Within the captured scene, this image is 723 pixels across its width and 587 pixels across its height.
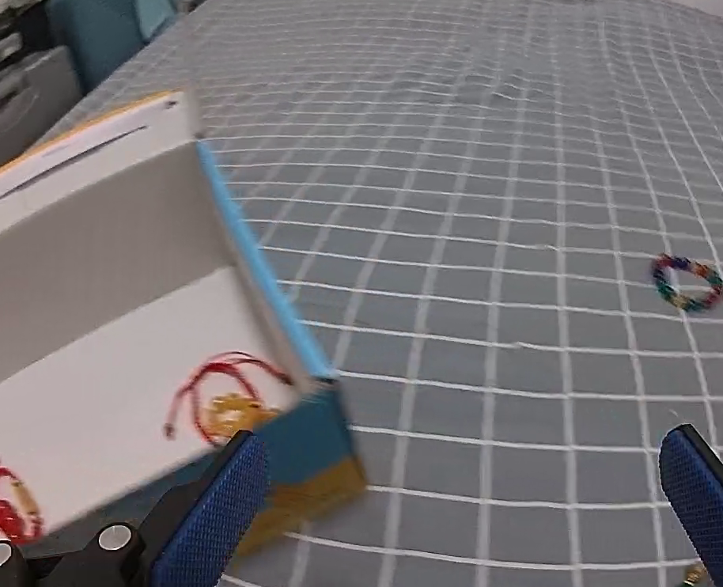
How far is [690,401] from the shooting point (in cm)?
25.8

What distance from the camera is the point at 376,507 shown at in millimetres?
253

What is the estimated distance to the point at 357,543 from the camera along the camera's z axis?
0.786 feet

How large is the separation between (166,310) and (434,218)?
9.55 inches

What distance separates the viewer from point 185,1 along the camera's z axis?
1.135 m

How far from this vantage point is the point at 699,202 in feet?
1.358

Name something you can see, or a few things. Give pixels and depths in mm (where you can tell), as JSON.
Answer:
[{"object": "yellowish bracelet", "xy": [238, 418]}, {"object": "open white box", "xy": [96, 354], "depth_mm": 350}]

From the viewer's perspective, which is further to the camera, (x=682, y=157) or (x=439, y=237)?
(x=682, y=157)

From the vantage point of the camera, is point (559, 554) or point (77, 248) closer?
point (559, 554)

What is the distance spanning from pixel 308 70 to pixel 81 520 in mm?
755

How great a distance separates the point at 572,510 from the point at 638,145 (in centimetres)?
47.7

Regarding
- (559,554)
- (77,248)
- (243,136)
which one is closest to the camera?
(559,554)

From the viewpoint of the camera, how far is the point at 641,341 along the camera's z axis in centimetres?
29.8

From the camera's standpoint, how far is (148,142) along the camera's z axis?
510 millimetres

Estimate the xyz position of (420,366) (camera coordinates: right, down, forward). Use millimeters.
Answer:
(38, 47, 312)

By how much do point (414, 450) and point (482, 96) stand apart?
1.719 feet

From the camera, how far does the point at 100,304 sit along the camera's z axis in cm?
35.8

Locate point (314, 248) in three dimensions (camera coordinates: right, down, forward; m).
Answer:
(-0.040, -0.037, 0.407)
